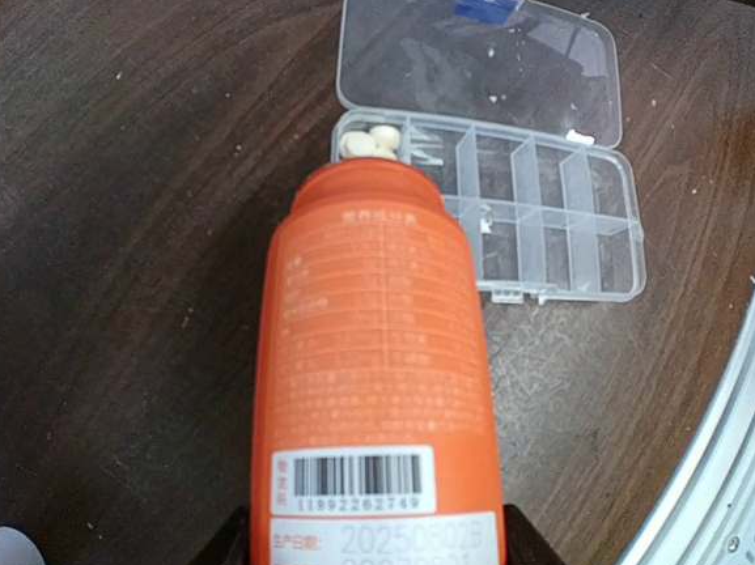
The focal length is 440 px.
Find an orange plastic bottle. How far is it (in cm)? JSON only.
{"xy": [377, 501], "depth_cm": 6.3}
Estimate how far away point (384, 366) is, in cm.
7.2
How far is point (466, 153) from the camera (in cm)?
16.6
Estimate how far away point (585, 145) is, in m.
0.172
